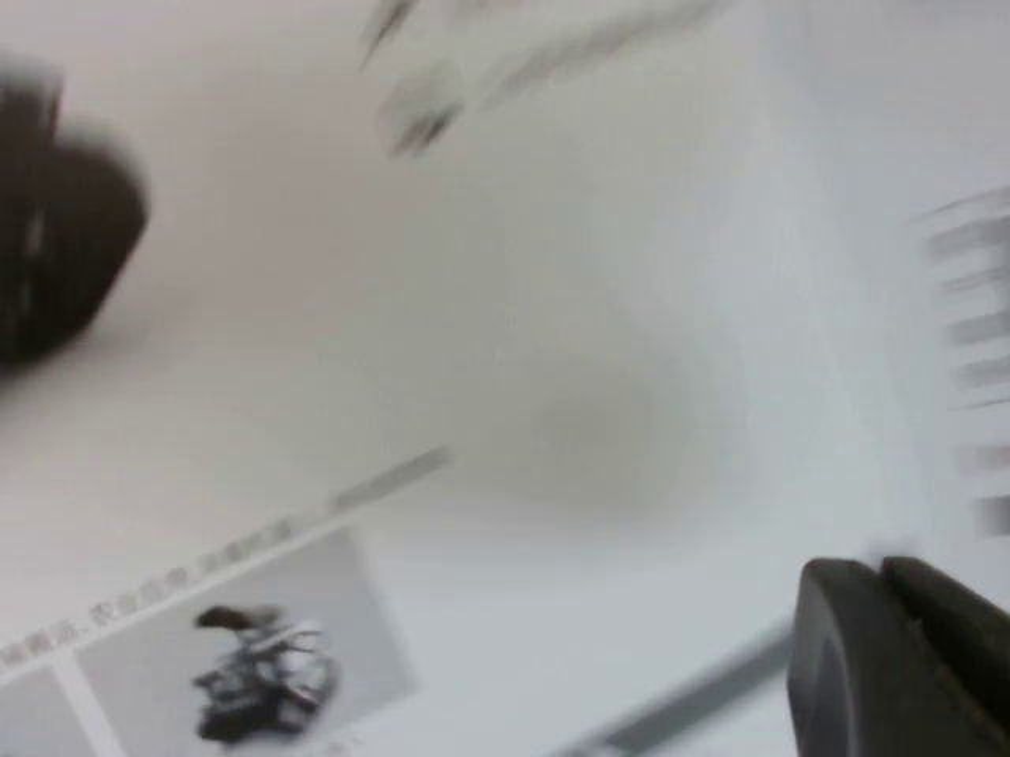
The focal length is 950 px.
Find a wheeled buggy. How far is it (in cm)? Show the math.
Position in the image: (262, 677)
Endpoints: (199, 675), (338, 675)
Apparent size = 338 - 199 = 139 px
Physical size: about 2.2 cm
Depth = focal length * physical size / apparent size = 950 * 2.2 / 139 = 15.0 cm
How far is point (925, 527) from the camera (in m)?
0.202
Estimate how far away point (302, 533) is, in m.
0.157
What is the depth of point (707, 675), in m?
0.184
